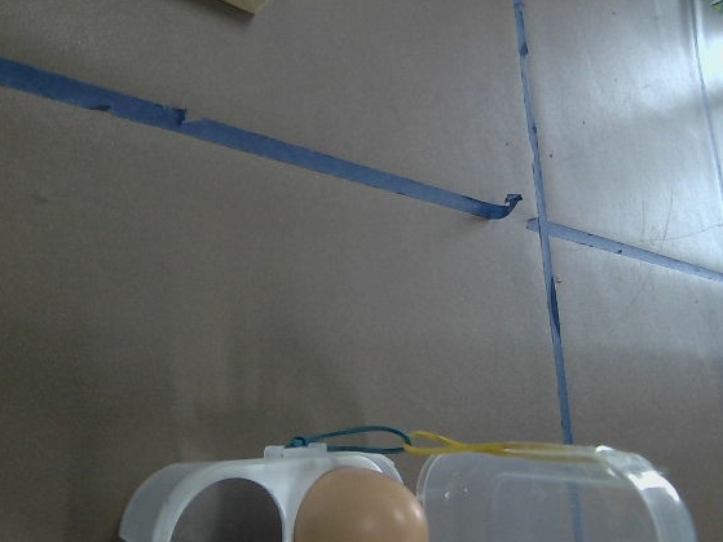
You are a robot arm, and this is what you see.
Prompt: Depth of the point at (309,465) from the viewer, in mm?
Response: 216 millimetres

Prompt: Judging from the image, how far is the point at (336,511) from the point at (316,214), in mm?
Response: 134 millimetres

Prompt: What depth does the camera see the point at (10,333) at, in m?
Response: 0.187 metres

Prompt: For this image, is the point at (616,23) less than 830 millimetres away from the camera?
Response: yes

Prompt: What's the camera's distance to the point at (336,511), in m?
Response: 0.207 metres

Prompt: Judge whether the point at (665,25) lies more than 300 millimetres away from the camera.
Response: yes

